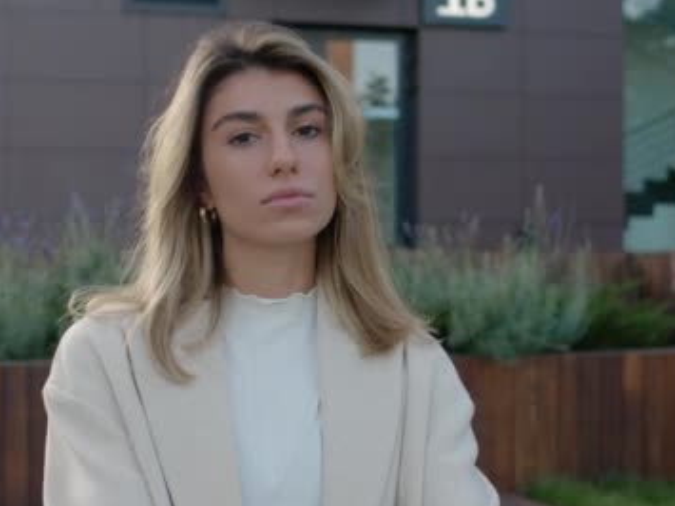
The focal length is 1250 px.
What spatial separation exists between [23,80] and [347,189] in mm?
8443

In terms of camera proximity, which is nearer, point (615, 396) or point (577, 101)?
point (615, 396)

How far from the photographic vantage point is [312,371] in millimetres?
1917

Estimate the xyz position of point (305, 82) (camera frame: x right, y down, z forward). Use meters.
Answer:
(-0.05, -0.26, 1.92)

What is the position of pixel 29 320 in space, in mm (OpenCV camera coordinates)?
(-1341, 294, 5367)

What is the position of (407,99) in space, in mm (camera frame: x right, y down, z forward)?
(612, -1335, 10939)

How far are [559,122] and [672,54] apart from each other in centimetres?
166

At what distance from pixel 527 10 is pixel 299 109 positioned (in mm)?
9517

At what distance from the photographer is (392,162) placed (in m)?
10.9

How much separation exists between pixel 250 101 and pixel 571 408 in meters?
3.99

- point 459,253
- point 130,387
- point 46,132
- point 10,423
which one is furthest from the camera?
point 46,132

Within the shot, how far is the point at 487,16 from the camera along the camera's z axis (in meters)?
10.9

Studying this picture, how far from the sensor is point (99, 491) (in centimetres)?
171

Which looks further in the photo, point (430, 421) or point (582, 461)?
point (582, 461)

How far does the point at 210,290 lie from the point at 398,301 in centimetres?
30

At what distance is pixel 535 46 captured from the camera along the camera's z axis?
36.4 feet

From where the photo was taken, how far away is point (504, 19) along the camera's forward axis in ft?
36.0

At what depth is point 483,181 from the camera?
10.9 metres

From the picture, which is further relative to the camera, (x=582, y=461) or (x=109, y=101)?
(x=109, y=101)

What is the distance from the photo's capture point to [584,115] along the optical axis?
1124cm

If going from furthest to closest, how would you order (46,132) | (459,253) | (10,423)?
(46,132)
(459,253)
(10,423)

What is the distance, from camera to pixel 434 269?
20.9 feet

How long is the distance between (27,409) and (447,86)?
6.55m
